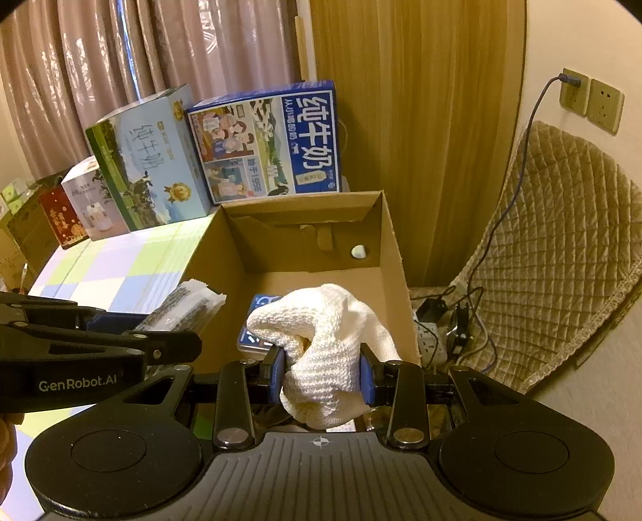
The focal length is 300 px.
Operator: Does the point at 565,263 lie farther from the camera than the point at 204,240? Answer in JSON.
Robot: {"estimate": true}
Operator: What is the Euclidean distance between the point at 576,304 and the point at 565,263 (cm)? Answer in JSON.
Robot: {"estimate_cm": 8.6}
Operator: which one is more distant the point at 283,241 or the point at 215,126
Answer in JSON.
Robot: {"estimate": "point at 215,126"}
Operator: Estimate how far from the lens the point at 313,77 is. Measure in cm. Answer in JSON.
Robot: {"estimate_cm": 53.6}
Operator: How far is the point at 315,25 from where the picture was taken (cm)? Answer in JSON.
Robot: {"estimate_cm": 42.8}
Operator: 70cm — is the point at 576,304 closer than that to the camera? Answer in JSON.
Robot: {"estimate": true}
